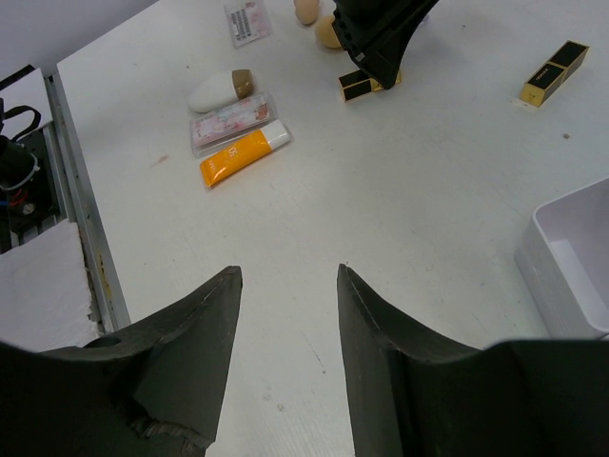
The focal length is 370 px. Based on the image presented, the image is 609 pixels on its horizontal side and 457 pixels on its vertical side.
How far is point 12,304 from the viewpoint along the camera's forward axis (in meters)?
0.457

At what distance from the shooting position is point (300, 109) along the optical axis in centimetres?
48.1

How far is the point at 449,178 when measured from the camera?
37.9cm

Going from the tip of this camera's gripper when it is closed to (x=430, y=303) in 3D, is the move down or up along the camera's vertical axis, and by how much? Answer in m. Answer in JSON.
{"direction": "down", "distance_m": 0.044}

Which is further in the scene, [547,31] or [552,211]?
[547,31]

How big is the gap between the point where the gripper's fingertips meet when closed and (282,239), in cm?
25.0

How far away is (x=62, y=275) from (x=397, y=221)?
0.406m

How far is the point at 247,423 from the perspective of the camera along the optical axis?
0.322 metres

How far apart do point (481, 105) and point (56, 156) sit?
60.6cm

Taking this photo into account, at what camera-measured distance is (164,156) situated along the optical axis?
20.02 inches

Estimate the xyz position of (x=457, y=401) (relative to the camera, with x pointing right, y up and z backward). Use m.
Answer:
(0.018, -0.020, -0.044)

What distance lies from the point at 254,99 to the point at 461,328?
37.3 cm

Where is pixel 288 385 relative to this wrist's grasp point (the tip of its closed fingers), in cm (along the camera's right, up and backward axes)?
(-0.8, -11.7, -17.8)

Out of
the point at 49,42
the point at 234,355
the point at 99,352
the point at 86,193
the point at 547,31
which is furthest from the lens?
the point at 49,42

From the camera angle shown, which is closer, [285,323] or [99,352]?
[99,352]

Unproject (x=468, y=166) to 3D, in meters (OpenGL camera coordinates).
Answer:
(0.168, 0.069, -0.380)

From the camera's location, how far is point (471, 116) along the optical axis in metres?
0.407

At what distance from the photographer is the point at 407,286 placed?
0.340 metres

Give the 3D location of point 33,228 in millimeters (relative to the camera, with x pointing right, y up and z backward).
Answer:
(-378, 7, -514)

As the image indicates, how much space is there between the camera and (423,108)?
1.409 ft

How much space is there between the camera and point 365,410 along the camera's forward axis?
8.7cm

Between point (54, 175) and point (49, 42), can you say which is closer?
point (54, 175)

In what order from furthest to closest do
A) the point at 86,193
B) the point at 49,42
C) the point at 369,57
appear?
the point at 49,42 → the point at 86,193 → the point at 369,57

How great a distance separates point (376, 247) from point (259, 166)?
18.1 centimetres

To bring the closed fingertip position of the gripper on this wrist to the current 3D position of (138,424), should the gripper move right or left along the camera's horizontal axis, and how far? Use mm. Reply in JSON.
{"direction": "left", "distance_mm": 22}

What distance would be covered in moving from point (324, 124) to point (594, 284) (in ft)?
1.042

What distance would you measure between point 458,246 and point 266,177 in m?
0.226
